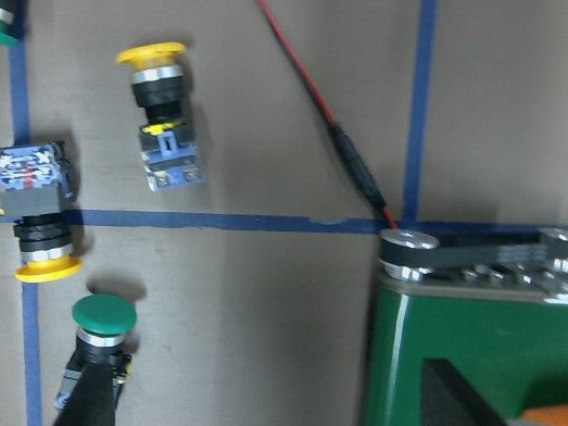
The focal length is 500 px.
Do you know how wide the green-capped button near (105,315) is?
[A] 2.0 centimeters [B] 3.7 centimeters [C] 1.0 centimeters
B
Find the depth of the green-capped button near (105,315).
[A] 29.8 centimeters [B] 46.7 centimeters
A
